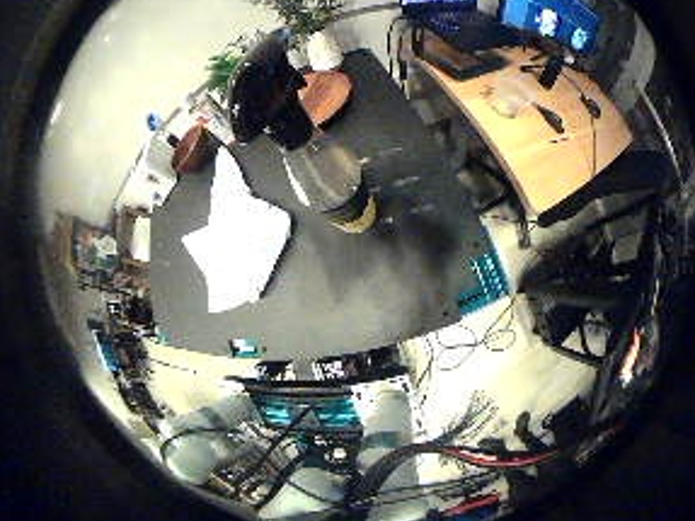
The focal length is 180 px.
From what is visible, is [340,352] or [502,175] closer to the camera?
[340,352]

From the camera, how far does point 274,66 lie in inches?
2.30

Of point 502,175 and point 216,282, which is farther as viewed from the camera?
point 502,175

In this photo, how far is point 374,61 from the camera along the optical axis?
0.355m

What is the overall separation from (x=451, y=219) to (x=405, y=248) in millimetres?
104

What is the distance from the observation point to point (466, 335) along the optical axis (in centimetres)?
113.9

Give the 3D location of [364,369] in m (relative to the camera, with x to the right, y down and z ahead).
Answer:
(0.063, 0.500, 0.791)

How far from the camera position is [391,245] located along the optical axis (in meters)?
0.324

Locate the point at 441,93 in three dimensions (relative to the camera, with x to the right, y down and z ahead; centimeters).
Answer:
(52.7, -91.7, 64.5)

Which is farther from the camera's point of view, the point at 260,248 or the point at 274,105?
the point at 260,248

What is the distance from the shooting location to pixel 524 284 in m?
0.990

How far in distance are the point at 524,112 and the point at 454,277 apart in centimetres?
52.3

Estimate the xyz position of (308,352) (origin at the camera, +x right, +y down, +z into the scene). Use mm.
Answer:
(-79, 187, 358)

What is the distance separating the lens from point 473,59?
26.3cm

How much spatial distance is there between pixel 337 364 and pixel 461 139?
92.9 cm

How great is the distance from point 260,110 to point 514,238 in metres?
1.601

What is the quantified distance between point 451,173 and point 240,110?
367 millimetres

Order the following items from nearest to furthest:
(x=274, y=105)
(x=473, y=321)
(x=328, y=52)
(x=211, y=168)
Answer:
1. (x=274, y=105)
2. (x=328, y=52)
3. (x=211, y=168)
4. (x=473, y=321)

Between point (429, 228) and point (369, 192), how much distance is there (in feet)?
0.465

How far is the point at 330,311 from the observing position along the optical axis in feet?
1.146

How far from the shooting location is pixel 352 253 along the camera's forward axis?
1.123ft

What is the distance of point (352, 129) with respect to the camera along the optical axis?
1.168ft

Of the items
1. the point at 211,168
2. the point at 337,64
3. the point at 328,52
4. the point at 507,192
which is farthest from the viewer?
the point at 507,192
